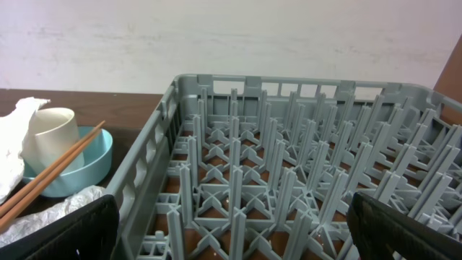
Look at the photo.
### How much space is there between your fingertips and the light-blue dish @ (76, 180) (centimeters)? Round it. Format: JSON
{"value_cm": 26}

